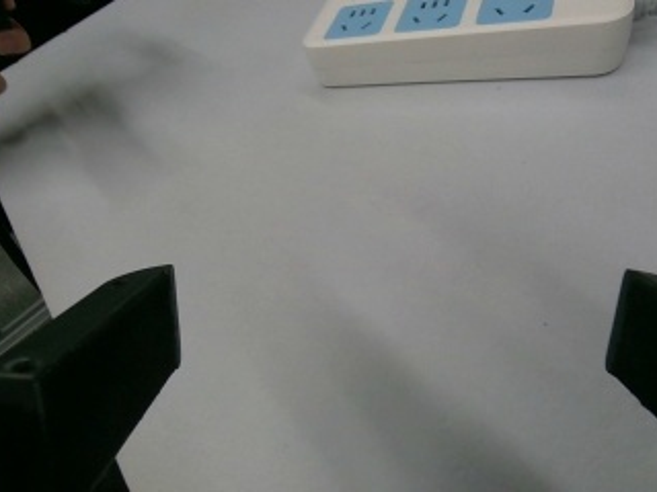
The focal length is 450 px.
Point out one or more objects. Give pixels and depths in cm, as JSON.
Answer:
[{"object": "power strip", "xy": [471, 35], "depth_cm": 21.3}]

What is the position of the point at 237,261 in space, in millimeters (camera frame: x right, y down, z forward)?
(-44, 7, 219)

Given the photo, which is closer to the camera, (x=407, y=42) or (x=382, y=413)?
(x=382, y=413)

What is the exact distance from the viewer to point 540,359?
0.147 metres

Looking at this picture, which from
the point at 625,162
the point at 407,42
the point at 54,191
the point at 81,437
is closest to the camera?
the point at 81,437

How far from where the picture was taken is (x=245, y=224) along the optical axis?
0.760ft

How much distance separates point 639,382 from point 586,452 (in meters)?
0.062

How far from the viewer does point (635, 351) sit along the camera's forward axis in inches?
3.24

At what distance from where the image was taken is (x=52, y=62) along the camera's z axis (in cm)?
46.0

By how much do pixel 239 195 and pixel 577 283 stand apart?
6.68 inches

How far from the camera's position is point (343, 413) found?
0.526 feet

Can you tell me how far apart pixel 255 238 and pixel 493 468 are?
14.4cm

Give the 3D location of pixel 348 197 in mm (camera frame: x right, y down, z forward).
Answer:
(10, -24, 218)

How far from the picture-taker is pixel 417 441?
0.480 ft

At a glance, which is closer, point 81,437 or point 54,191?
point 81,437

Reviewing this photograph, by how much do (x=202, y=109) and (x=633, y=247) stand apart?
0.267 meters

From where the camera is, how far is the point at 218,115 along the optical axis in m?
0.299

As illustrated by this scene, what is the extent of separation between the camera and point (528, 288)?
16.2 centimetres
